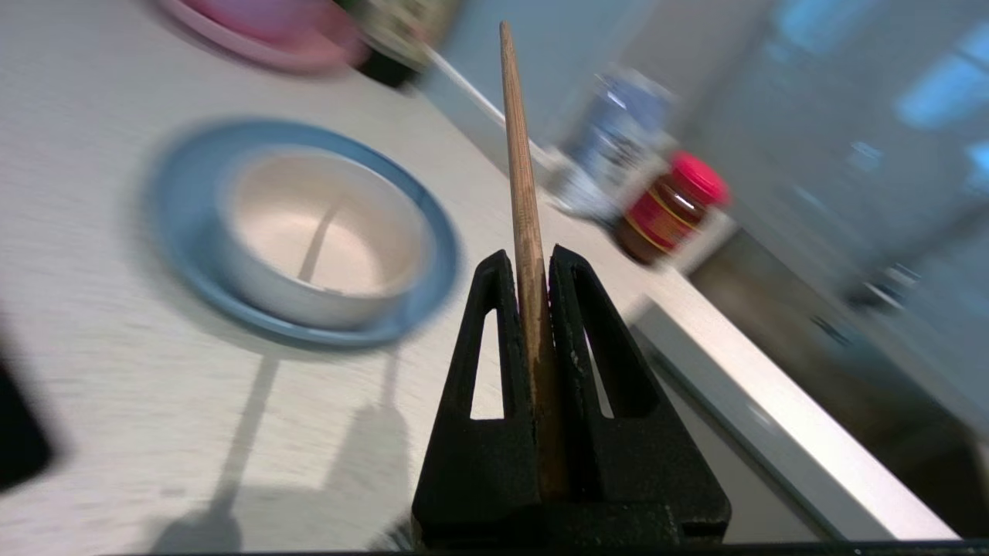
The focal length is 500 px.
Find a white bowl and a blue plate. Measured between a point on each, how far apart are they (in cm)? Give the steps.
White bowl: pixel (327, 253), depth ≈ 34.5 cm
Blue plate: pixel (197, 163), depth ≈ 33.0 cm
Difference in the image plane ≈ 10.1 cm
Depth difference = 34.5 - 33.0 = 1.5 cm
Total distance = √(difference in the image plane² + depth difference²) = √(10.1² + 1.5²) = 10.2 cm
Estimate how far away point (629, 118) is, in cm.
51.7
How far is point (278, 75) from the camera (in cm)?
49.4
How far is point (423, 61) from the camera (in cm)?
58.8
